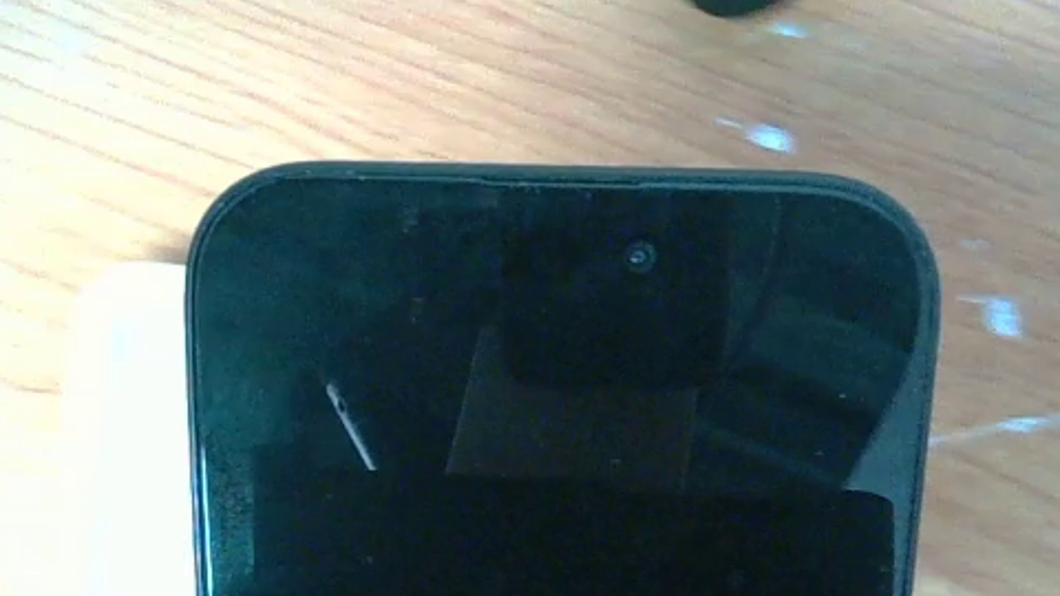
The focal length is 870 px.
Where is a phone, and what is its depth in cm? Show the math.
Position in the image: (559, 444)
Endpoints: (202, 558), (909, 556)
Size in pixels = sqrt((909 - 202)**2 + (558 - 556)**2) = 707 px
Actual size ~ 7.0 cm
Distance from the camera = focal length * actual size / size in pixels = 870 * 7.0 / 707 = 8.6 cm
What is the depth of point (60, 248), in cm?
17.9
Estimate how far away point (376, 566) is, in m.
0.086
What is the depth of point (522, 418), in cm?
8.4
